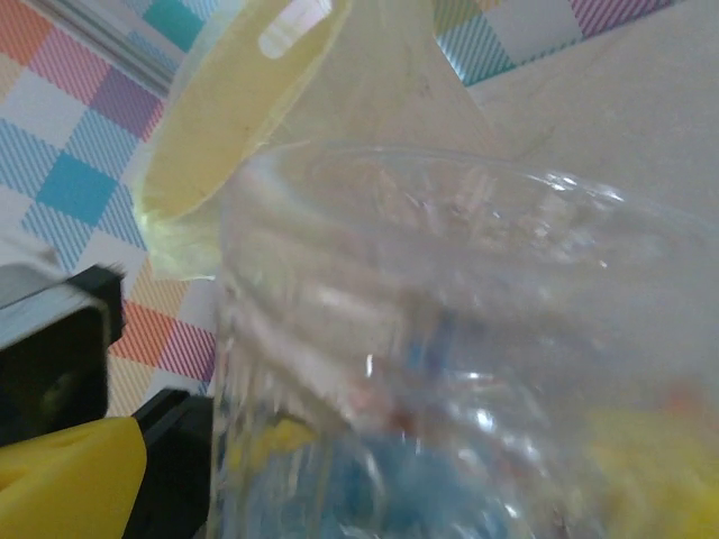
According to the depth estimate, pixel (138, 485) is 93 mm from the camera.
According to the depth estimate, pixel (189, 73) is 429 mm from the camera.
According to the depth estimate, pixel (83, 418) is 111 mm from the camera.
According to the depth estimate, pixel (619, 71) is 461 mm from the camera.
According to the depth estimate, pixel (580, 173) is 441 mm from the camera.
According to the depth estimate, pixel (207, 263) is 291 mm from the camera.
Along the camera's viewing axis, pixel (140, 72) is 741 mm out.
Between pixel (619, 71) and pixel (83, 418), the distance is 553 mm.
